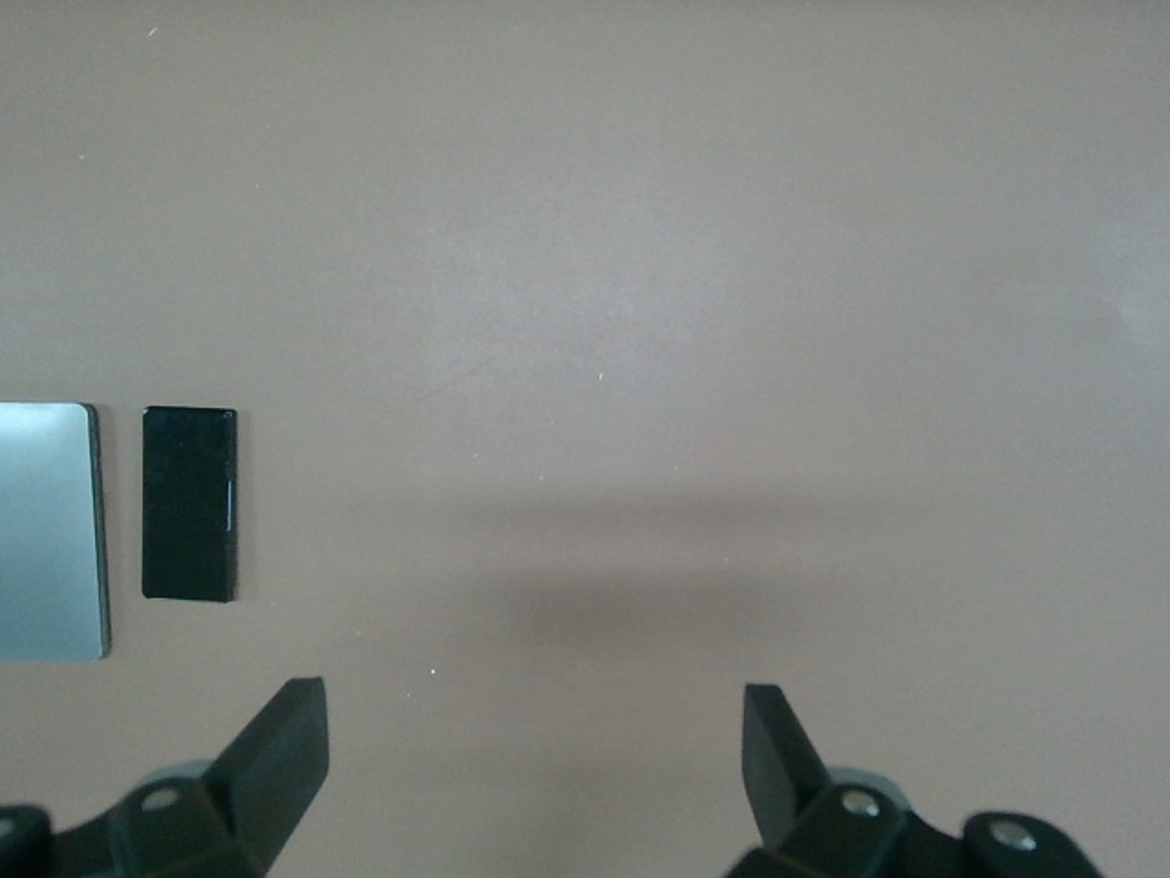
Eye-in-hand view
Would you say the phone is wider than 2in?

yes

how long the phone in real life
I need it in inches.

about 6.1in

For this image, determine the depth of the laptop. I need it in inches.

about 22.4in

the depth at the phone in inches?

about 22.3in

